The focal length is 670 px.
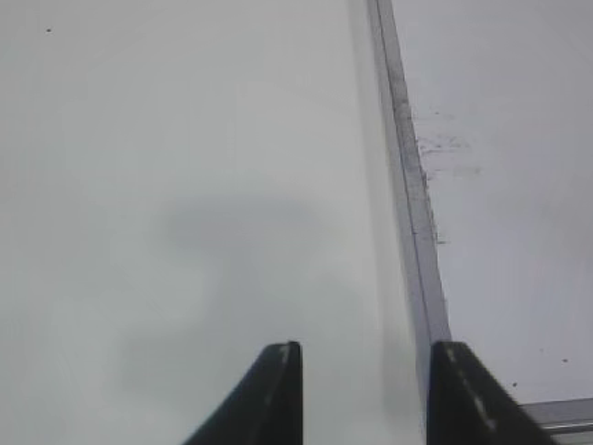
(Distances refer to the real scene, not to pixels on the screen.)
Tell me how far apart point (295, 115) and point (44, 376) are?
217mm

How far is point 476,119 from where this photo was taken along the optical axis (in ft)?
1.36

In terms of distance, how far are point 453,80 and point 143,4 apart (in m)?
0.27

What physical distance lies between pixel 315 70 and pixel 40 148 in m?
0.19

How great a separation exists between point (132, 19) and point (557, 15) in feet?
1.05

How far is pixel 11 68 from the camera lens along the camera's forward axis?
0.53 m

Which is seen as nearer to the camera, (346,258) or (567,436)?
(567,436)

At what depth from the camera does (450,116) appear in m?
0.42

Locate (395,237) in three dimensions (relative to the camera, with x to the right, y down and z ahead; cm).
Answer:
(5.6, 0.9, 38.0)

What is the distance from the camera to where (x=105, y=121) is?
47.5 centimetres

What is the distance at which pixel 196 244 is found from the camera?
0.40m

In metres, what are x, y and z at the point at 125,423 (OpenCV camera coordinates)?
(-0.082, 0.097, 0.338)

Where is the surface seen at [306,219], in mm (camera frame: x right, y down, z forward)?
(6, -2, 397)

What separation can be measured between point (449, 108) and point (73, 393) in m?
0.27

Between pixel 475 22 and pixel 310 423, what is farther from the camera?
pixel 475 22

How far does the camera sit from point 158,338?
14.33 inches

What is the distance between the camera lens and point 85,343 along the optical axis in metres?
0.37

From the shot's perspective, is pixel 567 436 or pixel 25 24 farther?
pixel 25 24

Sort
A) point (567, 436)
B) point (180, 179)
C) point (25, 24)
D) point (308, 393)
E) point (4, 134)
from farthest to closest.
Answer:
point (25, 24), point (4, 134), point (180, 179), point (308, 393), point (567, 436)

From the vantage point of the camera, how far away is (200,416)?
13.15 inches

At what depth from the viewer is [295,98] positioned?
46.3cm

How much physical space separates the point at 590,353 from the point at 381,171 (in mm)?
161

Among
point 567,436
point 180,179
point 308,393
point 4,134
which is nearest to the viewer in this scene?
point 567,436
